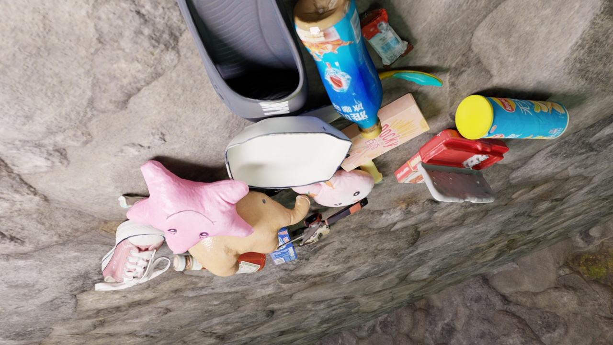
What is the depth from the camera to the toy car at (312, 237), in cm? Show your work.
Edge pixels: (298, 244), (329, 226)
Actual size across the view ≈ 8.3 cm
Size in pixels = √((329 - 298)² + (244 - 226)²) = 36 px
Focal length ≈ 440 px
Depth = focal length · actual size / size in pixels = 440 · 8.3 / 36 = 101.4 cm
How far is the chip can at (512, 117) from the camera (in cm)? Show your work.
Edge pixels: (454, 117), (568, 117)
Actual size across the view ≈ 19.6 cm
Size in pixels = 568 - 454 = 114 px
Depth = focal length · actual size / size in pixels = 440 · 19.6 / 114 = 75.6 cm
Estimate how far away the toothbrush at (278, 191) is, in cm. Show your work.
Edge pixels: (255, 190), (342, 168)
Actual size across the view ≈ 15.2 cm
Size in pixels = √((342 - 255)² + (190 - 168)²) = 90 px
Depth = focal length · actual size / size in pixels = 440 · 15.2 / 90 = 74.3 cm
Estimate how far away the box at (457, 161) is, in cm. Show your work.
Edge pixels: (419, 150), (507, 150)
Actual size across the view ≈ 15.9 cm
Size in pixels = 507 - 419 = 88 px
Depth = focal length · actual size / size in pixels = 440 · 15.9 / 88 = 79.5 cm
